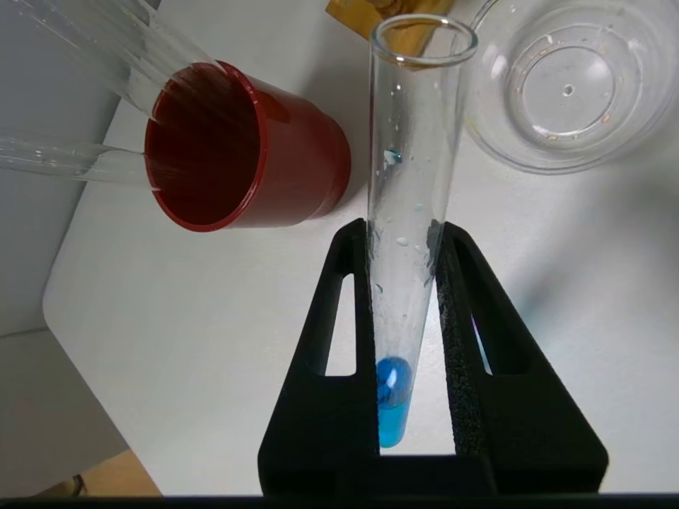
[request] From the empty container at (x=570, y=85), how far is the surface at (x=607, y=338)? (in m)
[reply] Roughly 0.126 meters
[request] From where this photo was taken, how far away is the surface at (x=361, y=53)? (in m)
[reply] Roughly 0.279 meters
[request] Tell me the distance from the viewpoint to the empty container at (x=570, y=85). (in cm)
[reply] Roughly 21.7 centimeters
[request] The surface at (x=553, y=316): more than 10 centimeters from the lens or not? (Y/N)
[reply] Y
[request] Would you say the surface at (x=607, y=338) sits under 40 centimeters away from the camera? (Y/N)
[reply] Y
